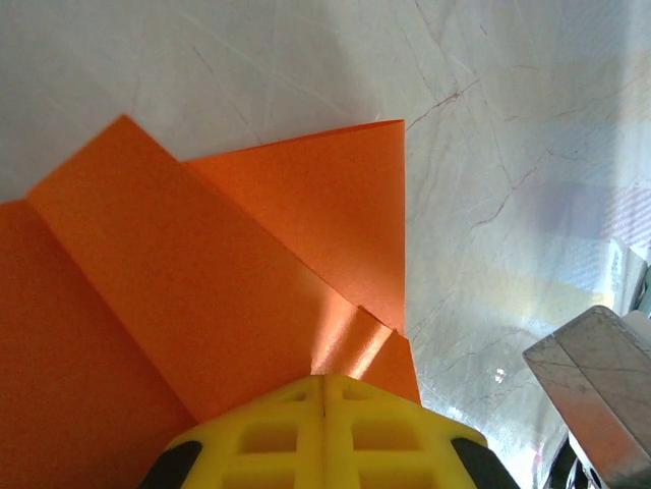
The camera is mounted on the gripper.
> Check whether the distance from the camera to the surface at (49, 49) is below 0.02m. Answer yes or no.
no
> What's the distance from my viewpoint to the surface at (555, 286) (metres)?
approx. 0.219m
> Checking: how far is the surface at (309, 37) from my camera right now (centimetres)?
approx. 7.4cm
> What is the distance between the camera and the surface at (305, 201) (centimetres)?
approx. 7.9cm
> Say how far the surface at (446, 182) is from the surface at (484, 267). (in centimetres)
approx. 4.7cm
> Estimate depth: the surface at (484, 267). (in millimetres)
approx. 148mm
